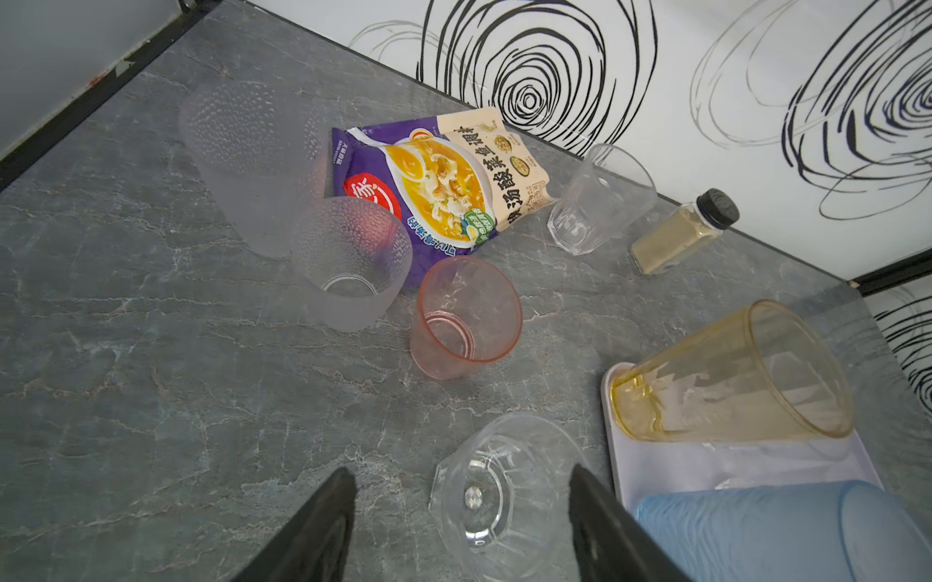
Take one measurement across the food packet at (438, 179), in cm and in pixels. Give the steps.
True size ≈ 15.6 cm
Edge pixels: (402, 122), (478, 244)
Apparent size = √((478 - 402)² + (244 - 122)²) = 144 px
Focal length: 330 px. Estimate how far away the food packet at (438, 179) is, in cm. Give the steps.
Depth = focal length · true size / apparent size = 330 · 15.6 / 144 = 35.8 cm
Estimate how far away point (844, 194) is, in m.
0.520
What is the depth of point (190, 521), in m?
0.184
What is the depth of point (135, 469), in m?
0.185
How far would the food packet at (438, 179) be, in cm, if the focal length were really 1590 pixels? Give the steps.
Depth = focal length · true size / apparent size = 1590 · 15.6 / 144 = 172.2 cm
